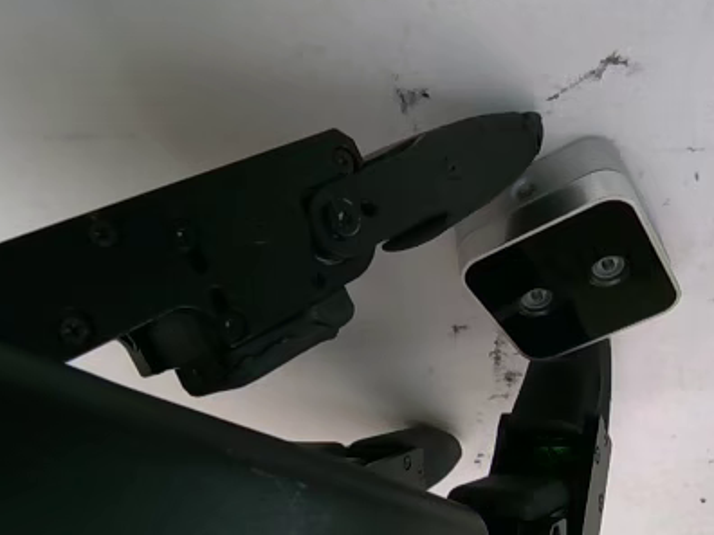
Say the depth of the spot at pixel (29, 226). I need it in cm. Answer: It's 17.9 centimeters away.
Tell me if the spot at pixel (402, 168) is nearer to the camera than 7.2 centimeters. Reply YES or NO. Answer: NO
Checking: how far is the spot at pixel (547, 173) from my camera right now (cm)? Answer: It's about 14.9 centimeters away.
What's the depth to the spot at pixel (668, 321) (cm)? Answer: That's 19.0 centimeters.
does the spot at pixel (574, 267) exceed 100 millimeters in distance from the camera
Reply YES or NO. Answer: YES
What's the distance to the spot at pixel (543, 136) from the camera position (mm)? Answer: About 149 millimeters from the camera.
